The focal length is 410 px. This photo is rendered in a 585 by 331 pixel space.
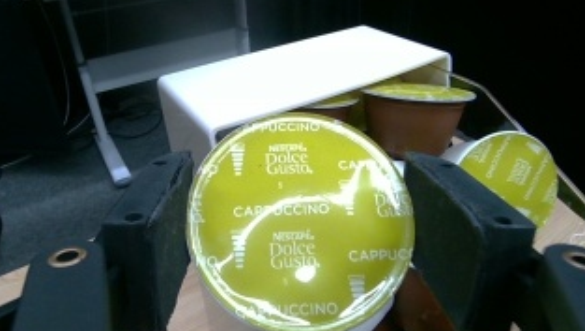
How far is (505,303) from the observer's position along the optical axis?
7.4cm

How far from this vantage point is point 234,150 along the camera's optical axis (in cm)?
9.6

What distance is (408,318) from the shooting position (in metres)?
0.148

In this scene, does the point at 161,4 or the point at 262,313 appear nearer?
the point at 262,313

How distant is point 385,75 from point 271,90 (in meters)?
0.056

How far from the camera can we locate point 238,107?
0.553 ft

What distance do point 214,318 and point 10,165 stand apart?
1728mm

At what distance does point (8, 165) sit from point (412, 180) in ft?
6.330

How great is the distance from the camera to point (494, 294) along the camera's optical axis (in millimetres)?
73

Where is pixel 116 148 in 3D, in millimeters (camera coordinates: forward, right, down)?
(1716, -771, -74)

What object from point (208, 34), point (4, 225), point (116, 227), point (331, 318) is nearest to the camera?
point (116, 227)

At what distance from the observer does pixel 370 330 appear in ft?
0.503

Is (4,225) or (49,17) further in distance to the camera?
(49,17)

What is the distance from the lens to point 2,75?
4.196ft

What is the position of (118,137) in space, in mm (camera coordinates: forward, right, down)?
(1789, -795, -128)

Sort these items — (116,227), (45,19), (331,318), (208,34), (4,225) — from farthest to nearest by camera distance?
1. (208,34)
2. (45,19)
3. (4,225)
4. (331,318)
5. (116,227)

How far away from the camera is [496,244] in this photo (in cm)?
7.0

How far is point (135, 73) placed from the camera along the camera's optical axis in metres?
1.657

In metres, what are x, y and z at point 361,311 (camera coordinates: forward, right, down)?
(0.087, 0.014, 0.031)

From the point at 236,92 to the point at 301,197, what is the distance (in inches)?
3.86

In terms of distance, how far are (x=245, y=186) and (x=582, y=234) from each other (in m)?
0.164

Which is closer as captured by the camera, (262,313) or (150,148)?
(262,313)
